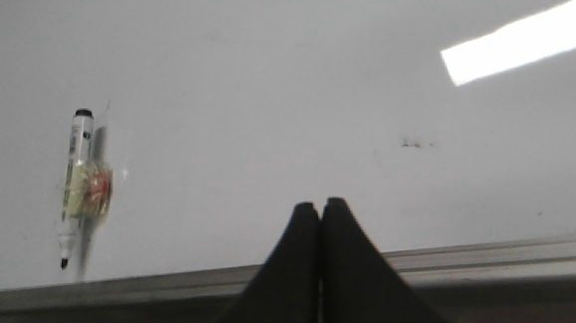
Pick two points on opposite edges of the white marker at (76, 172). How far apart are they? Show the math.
True span ≈ 12.9 cm
Endpoints: (65, 268), (84, 110)
Span in pixels = √((84 - 65)² + (268 - 110)²) = 159 px
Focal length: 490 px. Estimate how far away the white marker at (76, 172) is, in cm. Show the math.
Distance = focal length × true span / span in pixels = 490 × 12.9 / 159 = 39.8 cm
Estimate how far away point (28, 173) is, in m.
0.474
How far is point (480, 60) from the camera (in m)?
0.277
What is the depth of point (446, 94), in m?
0.281
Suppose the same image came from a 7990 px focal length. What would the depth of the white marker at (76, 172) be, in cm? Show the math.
Distance = focal length × true span / span in pixels = 7990 × 12.9 / 159 = 648.2 cm
